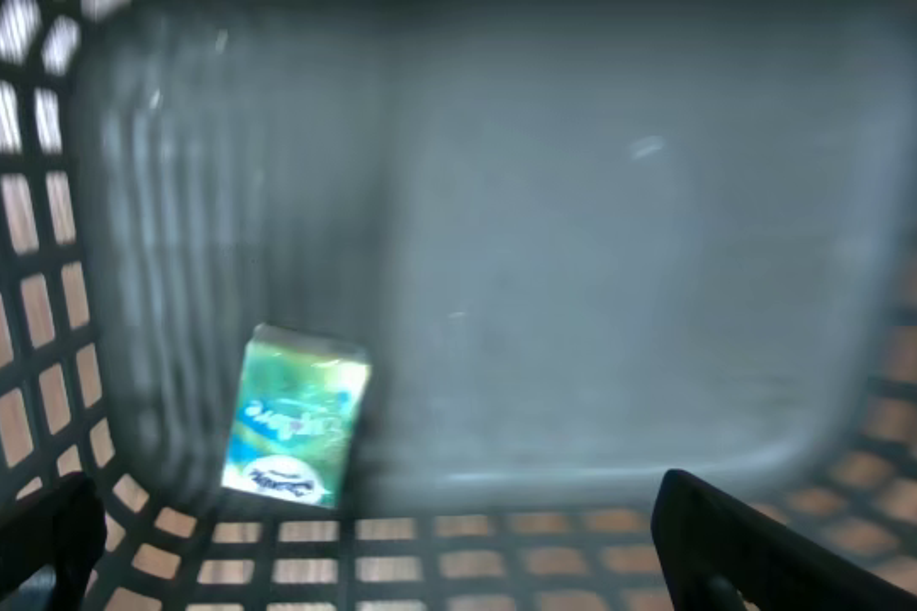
- the small teal packet at pixel (x=304, y=375) grasp width: 5.1 cm
- the small teal packet at pixel (x=304, y=375) real-world length: 7.5 cm
- the small teal packet at pixel (x=304, y=375) distance from lens: 23.3 cm
